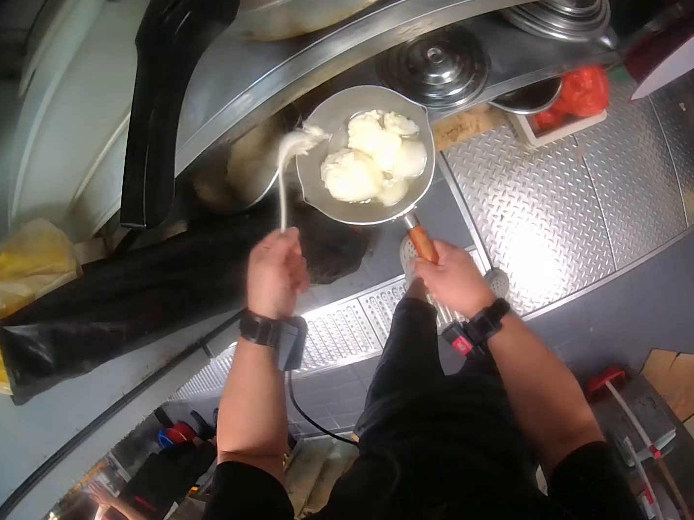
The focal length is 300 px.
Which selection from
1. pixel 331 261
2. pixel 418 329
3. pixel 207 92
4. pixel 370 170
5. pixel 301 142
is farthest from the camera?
pixel 331 261

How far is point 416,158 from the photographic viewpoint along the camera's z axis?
0.445 metres

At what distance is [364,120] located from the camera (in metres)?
0.440

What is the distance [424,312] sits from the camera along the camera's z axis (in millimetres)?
829

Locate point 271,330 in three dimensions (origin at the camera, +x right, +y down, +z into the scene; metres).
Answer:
(-0.097, 0.089, 0.367)

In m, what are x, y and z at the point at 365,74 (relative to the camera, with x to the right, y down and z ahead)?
(0.032, -0.428, 0.595)

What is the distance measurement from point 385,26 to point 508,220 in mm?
1074

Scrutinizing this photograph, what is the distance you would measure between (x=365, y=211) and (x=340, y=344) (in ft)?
3.565

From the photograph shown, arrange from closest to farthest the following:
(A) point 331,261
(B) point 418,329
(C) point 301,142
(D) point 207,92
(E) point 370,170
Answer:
(D) point 207,92, (C) point 301,142, (E) point 370,170, (B) point 418,329, (A) point 331,261

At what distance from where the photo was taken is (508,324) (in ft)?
1.100

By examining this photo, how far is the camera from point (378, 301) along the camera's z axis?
1.337 metres

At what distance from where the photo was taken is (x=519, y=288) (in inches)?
44.23

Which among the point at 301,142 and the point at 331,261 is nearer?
the point at 301,142

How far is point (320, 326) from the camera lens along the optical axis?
1.446 m

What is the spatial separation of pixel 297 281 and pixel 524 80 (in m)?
0.647

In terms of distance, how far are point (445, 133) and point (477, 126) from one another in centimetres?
12.0

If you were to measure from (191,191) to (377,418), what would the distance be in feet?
1.983

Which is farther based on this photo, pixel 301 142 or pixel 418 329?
pixel 418 329

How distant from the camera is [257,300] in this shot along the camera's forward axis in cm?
35.9

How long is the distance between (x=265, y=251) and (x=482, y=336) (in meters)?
0.302

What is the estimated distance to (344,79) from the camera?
61.1 cm

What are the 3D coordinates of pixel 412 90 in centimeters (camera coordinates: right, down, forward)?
(14.1, -39.2, 60.0)
